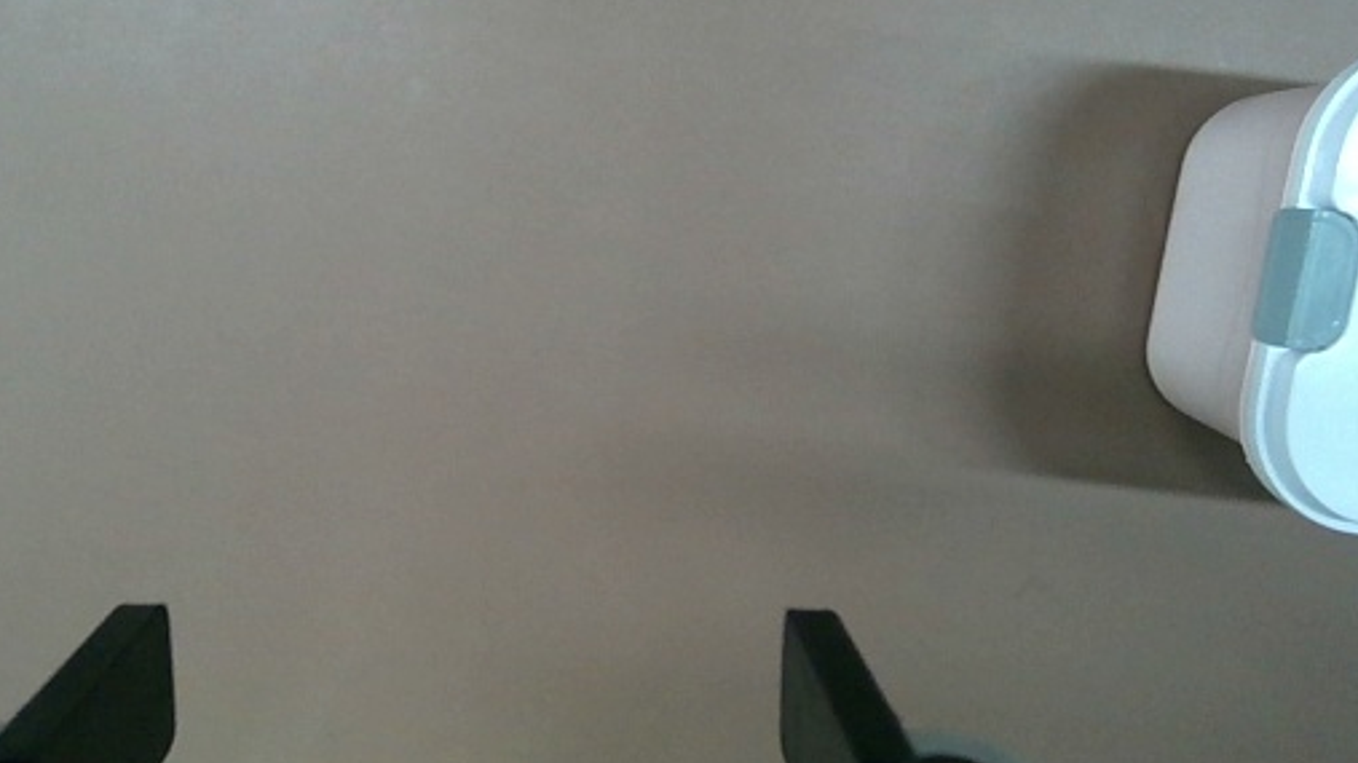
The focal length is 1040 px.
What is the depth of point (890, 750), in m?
0.115
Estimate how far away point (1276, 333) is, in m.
0.476
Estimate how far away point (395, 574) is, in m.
0.658
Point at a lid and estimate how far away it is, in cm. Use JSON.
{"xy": [1316, 397], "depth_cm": 48.3}
